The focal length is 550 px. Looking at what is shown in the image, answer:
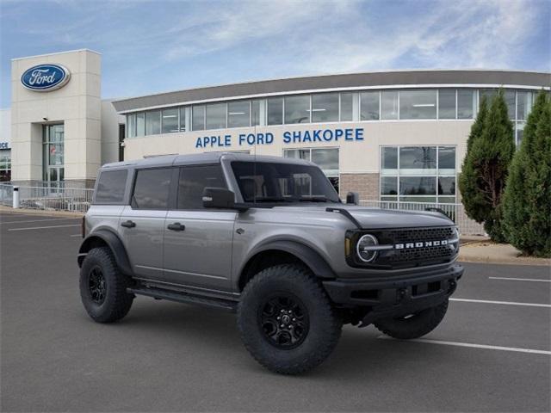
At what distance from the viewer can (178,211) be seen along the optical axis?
19.2 ft

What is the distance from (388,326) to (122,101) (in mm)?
31125

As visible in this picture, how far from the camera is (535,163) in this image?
1317cm

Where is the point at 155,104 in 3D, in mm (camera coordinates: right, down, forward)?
(-7097, -6029, 32688)

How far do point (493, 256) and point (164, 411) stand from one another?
11.2 m

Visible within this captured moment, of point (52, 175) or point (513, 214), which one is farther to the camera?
point (52, 175)

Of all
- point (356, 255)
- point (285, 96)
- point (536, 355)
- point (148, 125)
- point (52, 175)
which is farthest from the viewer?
point (52, 175)

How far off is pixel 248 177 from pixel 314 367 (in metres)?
2.04

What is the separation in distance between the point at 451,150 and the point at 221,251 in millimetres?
22215

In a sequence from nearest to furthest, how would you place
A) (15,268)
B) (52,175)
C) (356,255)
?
(356,255) < (15,268) < (52,175)

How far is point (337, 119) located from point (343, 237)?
23158 mm

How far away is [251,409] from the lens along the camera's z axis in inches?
153

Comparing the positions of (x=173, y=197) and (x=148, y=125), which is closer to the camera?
(x=173, y=197)

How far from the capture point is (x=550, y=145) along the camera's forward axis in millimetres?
12922

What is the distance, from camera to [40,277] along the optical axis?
9.88m

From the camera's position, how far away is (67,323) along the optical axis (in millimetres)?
6480

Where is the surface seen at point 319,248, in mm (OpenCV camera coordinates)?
(365, 344, 4551)

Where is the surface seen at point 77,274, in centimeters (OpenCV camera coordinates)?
(-370, 127, 1036)

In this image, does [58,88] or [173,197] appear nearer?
[173,197]

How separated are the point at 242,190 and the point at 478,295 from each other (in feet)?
15.9

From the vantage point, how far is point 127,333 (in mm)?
6035

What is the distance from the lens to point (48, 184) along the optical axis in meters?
37.6

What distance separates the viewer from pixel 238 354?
17.3 feet
